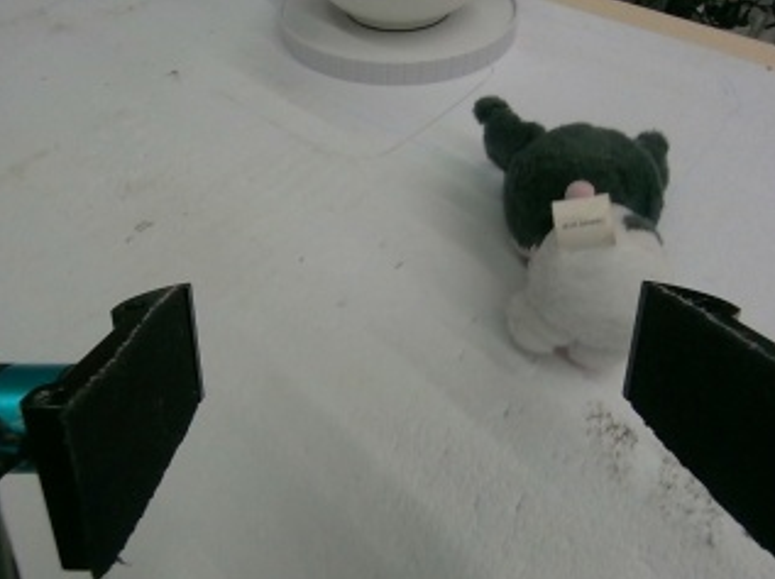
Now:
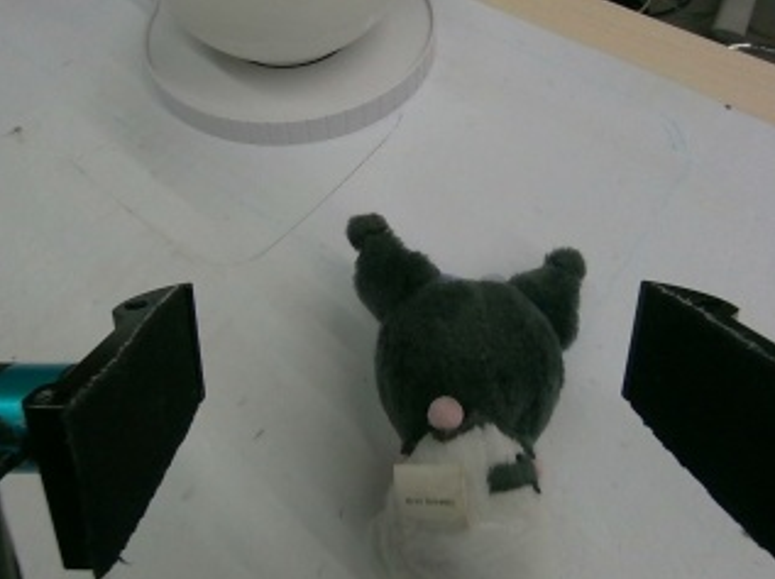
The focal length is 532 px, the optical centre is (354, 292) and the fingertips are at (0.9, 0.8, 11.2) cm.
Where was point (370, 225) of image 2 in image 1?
[494, 102]
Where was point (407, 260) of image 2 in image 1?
[525, 126]
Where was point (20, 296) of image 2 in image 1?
[187, 175]
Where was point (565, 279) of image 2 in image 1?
[655, 148]
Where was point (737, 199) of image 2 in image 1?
out of view
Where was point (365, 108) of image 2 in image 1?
[467, 57]
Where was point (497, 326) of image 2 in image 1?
[614, 142]
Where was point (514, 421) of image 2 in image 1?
[632, 204]
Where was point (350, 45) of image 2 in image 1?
[450, 15]
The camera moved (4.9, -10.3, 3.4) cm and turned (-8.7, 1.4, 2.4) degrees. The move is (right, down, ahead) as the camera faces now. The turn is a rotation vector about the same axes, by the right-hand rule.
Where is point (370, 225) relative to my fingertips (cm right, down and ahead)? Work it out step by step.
In image 1: (494, 102)
Lens distortion: small
Corrected for the turn = (494, 102) rotated by (8.7, -1.4, -2.4) degrees = (479, 0)
Shift in y = 0 - 225 = -225 px
Pixels from centre = 0 - 292 = -292 px
Depth = (focal length × move down - pixels from centre × move ahead) / shift = (532 × (-10.3) - (-292) × 3.4) / (-225) = (-5479.6 - (-992.8)) / (-225) = -4486.8 / (-225) = 19.9 cm
Right of the camera = (x - centre x) × depth / focal length = (370 - 354) × 19.9 / 532 = 0.6 cm
Down from the camera = (y - centre y) × depth / focal length = (225 - 292) × 19.9 / 532 = -2.5 cm
Offset = (right, down, depth) - fingertips = (0.6, -2.5, 19.9) - (0.9, 0.8, 11.2) = (-0.3, -3.3, 8.7) cm
Would closing now pinch that exact spot? no
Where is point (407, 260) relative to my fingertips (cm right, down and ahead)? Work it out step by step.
In image 1: (525, 126)
Lens distortion: small
Corrected for the turn = (525, 126) rotated by (8.7, -1.4, -2.4) degrees = (512, 27)
Shift in y = 27 - 260 = -233 px
Pixels from centre = 27 - 292 = -265 px
Depth = (focal length × move down - pixels from centre × move ahead) / shift = (532 × (-10.3) - (-265) × 3.4) / (-233) = (-5479.6 - (-901)) / (-233) = -4578.6 / (-233) = 19.7 cm
Right of the camera = (x - centre x) × depth / focal length = (407 - 354) × 19.7 / 532 = 2.0 cm
Down from the camera = (y - centre y) × depth / focal length = (260 - 292) × 19.7 / 532 = -1.2 cm
Offset = (right, down, depth) - fingertips = (2.0, -1.2, 19.7) - (0.9, 0.8, 11.2) = (1.1, -2.0, 8.5) cm
Would closing now pinch that exact spot? no
